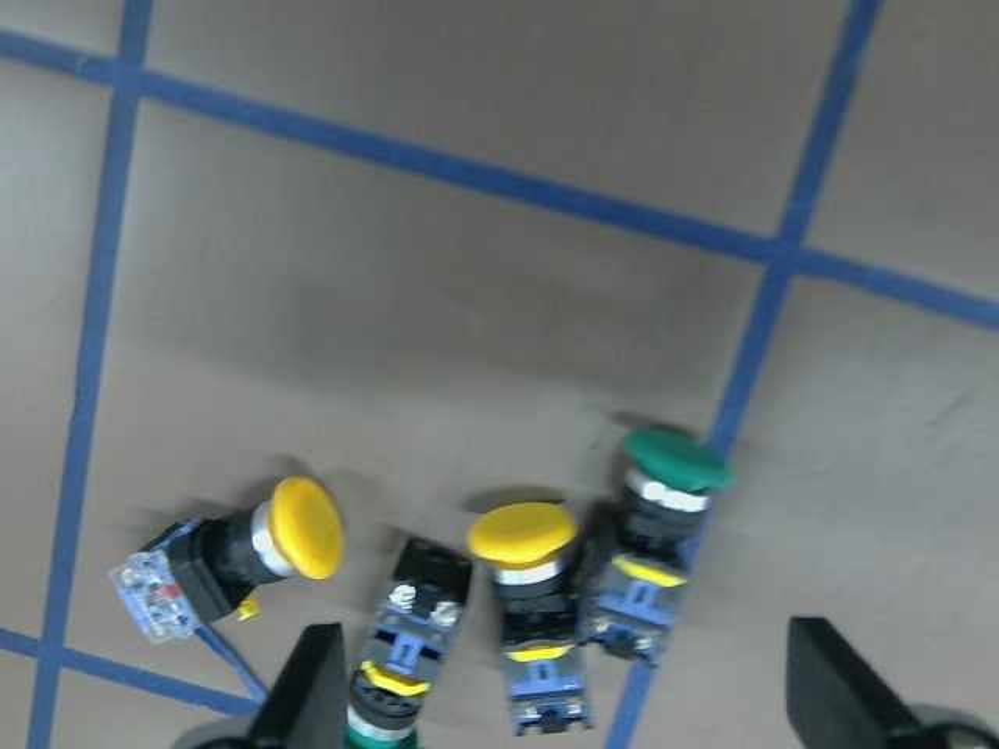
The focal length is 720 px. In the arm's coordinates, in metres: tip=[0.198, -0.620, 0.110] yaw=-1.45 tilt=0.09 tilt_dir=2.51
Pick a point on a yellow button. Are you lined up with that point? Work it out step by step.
Yellow button: at (306, 529)
Where the gripper would land: (556, 472)
Error right in the image ≈ -0.089 m
Error up in the image ≈ -0.013 m
Image right, in the arm's axes = (cos(yaw), sin(yaw)) = (cos(-1.45), sin(-1.45)) = (0.121, -0.993)
Image up, in the arm's axes = (-sin(yaw), cos(yaw)) = (0.993, 0.121)
Move = error right × image right + error up × image up = -0.089 × (0.121, -0.993) + (-0.013) × (0.993, 0.121) = (-0.024, 0.087) m
Goal = tip + move = (0.198, -0.620) + (-0.024, 0.087) = (0.174, -0.533) m
Length of the move = √((-0.024)² + 0.087²) = 0.090 m
Lined up (within 0.02 m)? 0.090 ≥ 0.02, so no
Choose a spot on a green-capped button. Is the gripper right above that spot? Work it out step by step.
Green-capped button: at (689, 467)
Where the gripper would land: (556, 472)
Error right in the image ≈ 0.044 m
Error up in the image ≈ 0.012 m
Image right, in the arm's axes = (cos(yaw), sin(yaw)) = (cos(-1.45), sin(-1.45)) = (0.121, -0.993)
Image up, in the arm's axes = (-sin(yaw), cos(yaw)) = (0.993, 0.121)
Move = error right × image right + error up × image up = 0.044 × (0.121, -0.993) + 0.012 × (0.993, 0.121) = (0.017, -0.042) m
Goal = tip + move = (0.198, -0.620) + (0.017, -0.042) = (0.215, -0.662) m
Length of the move = √(0.017² + (-0.042)²) = 0.045 m
Lined up (within 0.02 m)? 0.045 ≥ 0.02, so no
